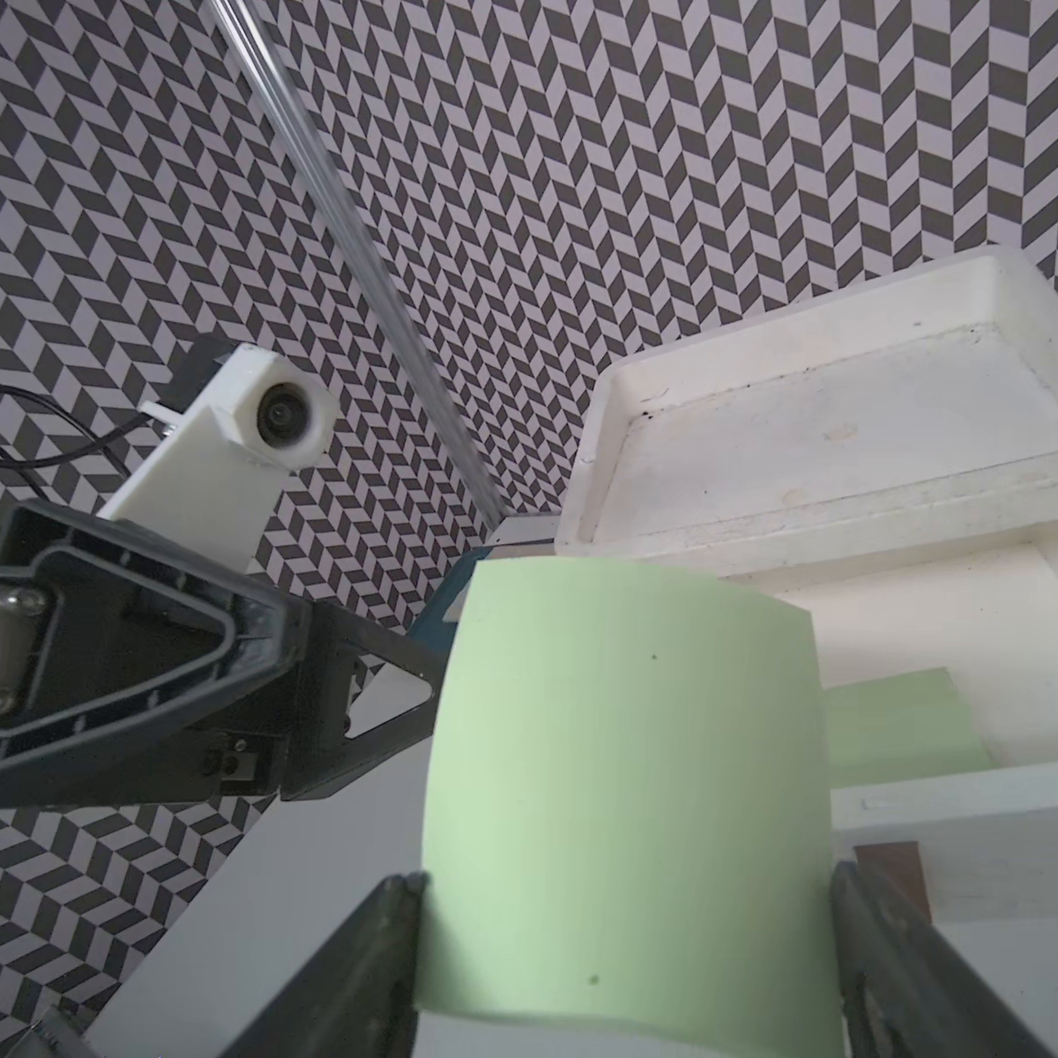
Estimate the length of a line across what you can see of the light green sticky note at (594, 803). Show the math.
True size ≈ 6.8 cm
Endpoints: (427, 796), (827, 814)
Size in the image = √((827 − 427)² + (814 − 796)²) = 400 px
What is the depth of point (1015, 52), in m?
0.427
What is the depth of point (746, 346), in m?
0.396
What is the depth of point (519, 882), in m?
0.082
